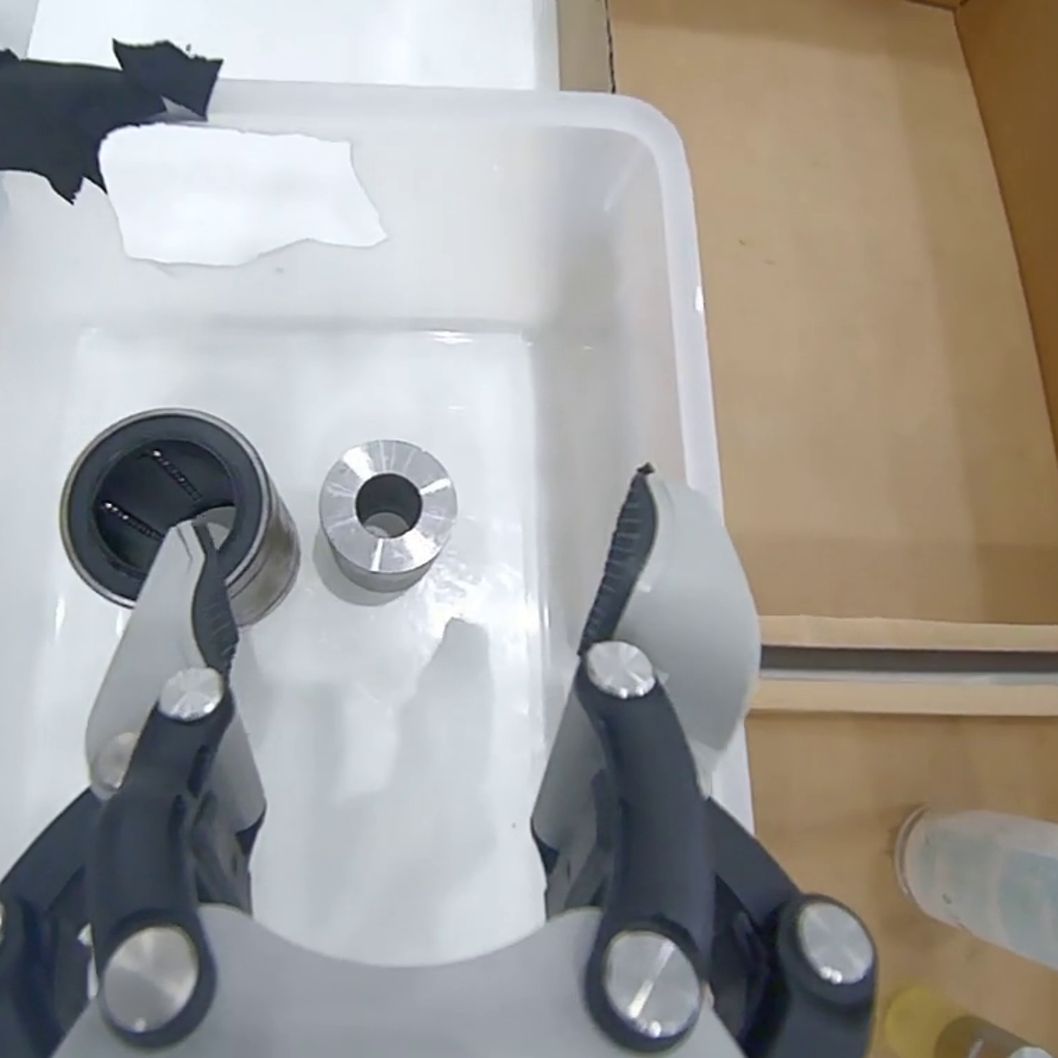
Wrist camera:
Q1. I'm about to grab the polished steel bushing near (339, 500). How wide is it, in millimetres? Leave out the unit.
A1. 38

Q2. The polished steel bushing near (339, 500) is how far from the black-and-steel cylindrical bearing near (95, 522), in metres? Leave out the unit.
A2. 0.061

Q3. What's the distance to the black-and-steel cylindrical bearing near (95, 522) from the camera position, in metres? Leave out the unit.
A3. 0.163

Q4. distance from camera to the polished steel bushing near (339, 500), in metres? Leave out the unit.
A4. 0.184

